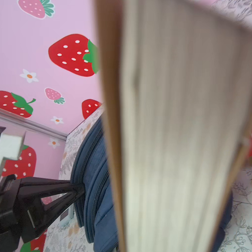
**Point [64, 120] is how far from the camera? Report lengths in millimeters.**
It's roughly 993 millimeters from the lens.

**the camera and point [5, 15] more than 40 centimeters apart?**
Yes

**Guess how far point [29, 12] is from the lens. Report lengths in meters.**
Looks like 0.600 meters.

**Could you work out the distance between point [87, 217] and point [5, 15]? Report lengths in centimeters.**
Looks like 65.9 centimeters.

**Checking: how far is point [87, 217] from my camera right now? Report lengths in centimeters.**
It's roughly 25.1 centimeters from the lens.

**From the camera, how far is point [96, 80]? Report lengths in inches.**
About 30.9 inches from the camera.

